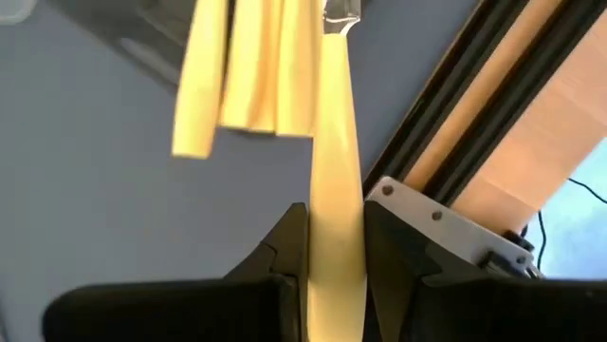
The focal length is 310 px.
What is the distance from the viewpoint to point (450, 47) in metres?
0.233

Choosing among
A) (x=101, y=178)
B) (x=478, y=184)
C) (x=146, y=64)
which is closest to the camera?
(x=146, y=64)

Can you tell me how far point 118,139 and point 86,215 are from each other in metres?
0.077

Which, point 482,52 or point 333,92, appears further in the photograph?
point 482,52

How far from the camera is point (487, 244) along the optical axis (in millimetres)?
291

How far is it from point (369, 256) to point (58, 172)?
0.871 feet

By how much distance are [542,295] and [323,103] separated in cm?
8.3

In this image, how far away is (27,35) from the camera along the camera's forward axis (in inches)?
8.20

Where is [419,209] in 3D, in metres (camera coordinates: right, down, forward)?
(0.102, 0.033, 0.267)

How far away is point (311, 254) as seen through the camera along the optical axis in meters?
0.095

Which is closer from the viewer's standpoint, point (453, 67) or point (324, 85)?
point (324, 85)

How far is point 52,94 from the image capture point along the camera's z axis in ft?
0.732

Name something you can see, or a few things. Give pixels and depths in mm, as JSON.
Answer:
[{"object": "yellow utensil", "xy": [336, 162], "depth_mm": 100}]

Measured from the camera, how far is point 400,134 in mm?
252

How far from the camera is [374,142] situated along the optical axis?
0.256m

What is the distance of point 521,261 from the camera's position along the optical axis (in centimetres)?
30.1

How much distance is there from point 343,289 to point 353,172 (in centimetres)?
3.6

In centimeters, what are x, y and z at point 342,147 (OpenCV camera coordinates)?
(1.3, -0.8, 10.2)
